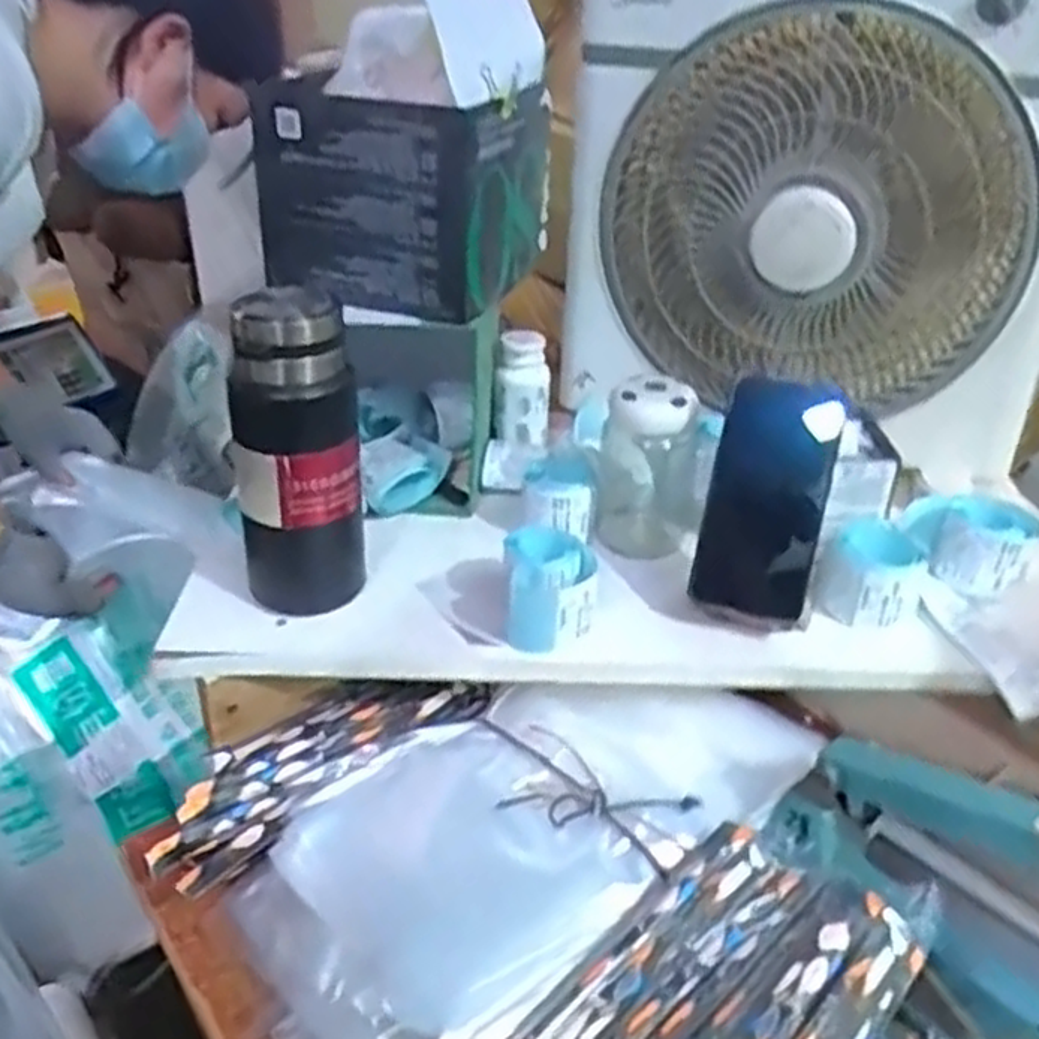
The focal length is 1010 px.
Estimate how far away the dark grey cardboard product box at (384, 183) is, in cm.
79.3
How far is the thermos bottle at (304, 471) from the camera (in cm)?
68.1
